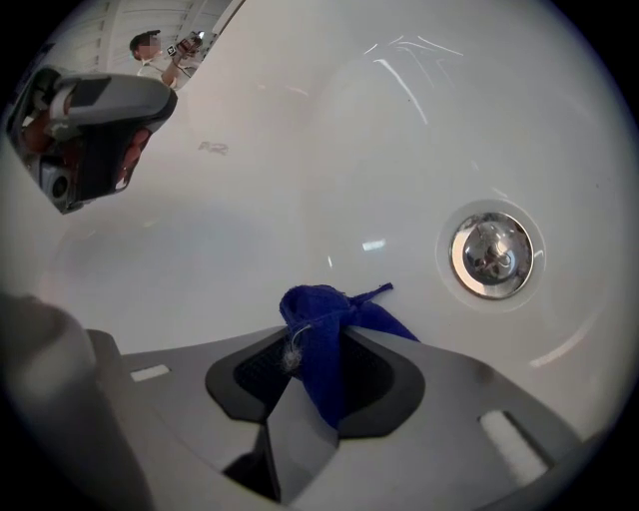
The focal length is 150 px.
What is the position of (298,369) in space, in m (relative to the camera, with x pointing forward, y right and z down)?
(0.089, -0.015, 0.081)

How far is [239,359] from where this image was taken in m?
0.057

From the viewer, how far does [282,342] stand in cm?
8.7

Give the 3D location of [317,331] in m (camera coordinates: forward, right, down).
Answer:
(0.089, -0.001, 0.050)

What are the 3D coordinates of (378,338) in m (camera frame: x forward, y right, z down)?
(0.079, 0.036, 0.051)

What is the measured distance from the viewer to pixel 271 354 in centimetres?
7.7

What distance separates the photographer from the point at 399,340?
0.242 feet

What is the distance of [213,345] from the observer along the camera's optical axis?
6.4 cm

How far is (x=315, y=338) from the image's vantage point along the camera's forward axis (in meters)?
0.088

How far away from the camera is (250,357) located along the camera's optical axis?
0.199 ft

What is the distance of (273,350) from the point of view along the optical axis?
7.9cm

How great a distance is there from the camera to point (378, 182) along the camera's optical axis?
0.627 feet
